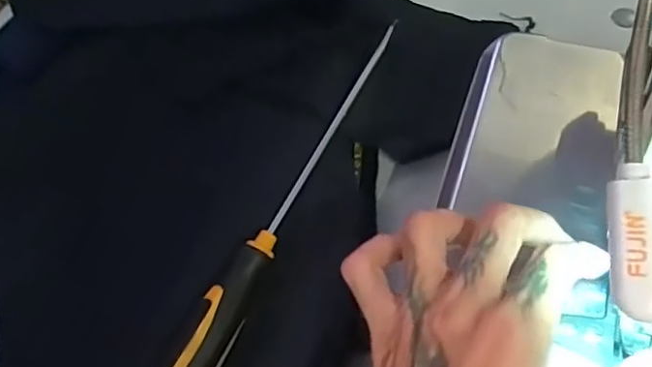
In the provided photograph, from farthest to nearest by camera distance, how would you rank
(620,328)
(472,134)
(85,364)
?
1. (85,364)
2. (472,134)
3. (620,328)

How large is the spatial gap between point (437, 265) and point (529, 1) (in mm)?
460

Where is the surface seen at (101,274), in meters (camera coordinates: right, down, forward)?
(-0.157, 0.063, 0.434)

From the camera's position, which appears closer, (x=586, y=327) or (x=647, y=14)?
(x=647, y=14)

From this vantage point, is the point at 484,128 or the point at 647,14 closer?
the point at 647,14

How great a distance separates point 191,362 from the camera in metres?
0.36

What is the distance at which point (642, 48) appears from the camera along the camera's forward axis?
204 mm

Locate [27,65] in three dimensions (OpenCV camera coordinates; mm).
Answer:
(-215, -86, 438)

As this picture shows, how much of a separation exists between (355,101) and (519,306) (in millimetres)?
255

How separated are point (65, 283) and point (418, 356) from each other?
0.28 m

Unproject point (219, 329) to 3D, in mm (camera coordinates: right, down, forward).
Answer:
(-63, 87, 368)

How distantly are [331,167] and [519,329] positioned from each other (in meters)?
0.23

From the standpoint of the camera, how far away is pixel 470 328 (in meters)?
0.23

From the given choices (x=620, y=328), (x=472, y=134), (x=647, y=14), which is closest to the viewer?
(x=647, y=14)

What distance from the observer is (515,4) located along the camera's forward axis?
24.20 inches

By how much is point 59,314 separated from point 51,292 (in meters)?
0.02

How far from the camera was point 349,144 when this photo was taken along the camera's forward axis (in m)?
0.44

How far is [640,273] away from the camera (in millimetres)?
182

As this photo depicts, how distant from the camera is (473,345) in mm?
219

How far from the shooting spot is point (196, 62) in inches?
17.96

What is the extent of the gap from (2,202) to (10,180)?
17 mm

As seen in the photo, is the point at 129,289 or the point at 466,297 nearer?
the point at 466,297

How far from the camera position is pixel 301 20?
489mm
